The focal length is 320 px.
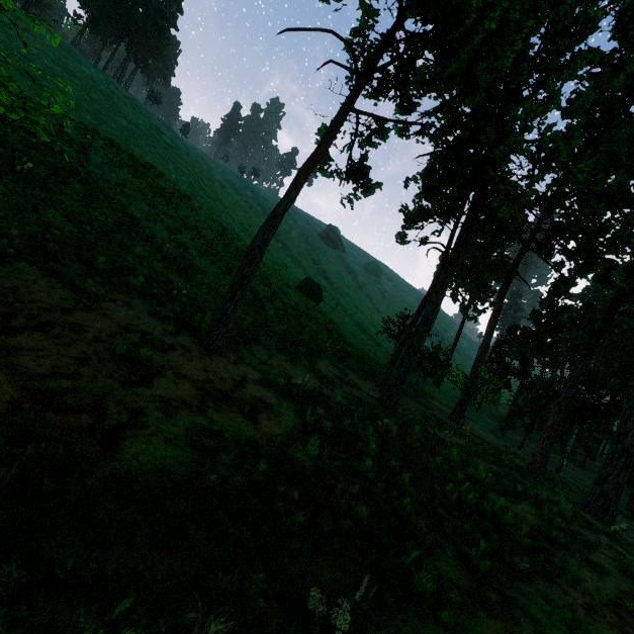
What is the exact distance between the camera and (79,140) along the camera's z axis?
25.7 m

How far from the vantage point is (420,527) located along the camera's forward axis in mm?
5088

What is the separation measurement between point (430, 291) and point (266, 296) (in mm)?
12770

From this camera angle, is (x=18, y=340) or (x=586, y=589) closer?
(x=18, y=340)

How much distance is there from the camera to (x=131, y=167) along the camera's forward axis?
90.2 ft

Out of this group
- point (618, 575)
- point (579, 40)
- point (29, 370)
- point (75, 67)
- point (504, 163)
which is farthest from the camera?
point (75, 67)

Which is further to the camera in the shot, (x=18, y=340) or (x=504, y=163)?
(x=504, y=163)

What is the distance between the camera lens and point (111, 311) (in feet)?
28.8

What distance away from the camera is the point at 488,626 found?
13.1 feet

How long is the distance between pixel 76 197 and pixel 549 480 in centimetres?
3032

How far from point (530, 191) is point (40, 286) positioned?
1902 cm

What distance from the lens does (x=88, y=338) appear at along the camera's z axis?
21.0ft

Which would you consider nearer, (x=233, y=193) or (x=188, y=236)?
(x=188, y=236)

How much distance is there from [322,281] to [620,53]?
5876 cm

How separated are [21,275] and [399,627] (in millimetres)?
9942

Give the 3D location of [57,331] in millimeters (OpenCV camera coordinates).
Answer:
(-4792, 258, 5987)

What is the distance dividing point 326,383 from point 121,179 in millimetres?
20676

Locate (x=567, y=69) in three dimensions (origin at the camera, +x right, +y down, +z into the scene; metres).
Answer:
(10.57, -10.45, 13.54)

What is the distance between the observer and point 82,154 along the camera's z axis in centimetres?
2283

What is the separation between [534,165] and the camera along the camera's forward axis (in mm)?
13460

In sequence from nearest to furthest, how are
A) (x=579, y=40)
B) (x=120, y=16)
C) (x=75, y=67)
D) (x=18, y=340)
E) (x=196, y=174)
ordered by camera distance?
(x=18, y=340) → (x=579, y=40) → (x=75, y=67) → (x=196, y=174) → (x=120, y=16)

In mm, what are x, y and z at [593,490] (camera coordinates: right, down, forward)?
(12539, 7897, 14689)

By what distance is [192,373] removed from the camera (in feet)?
24.4
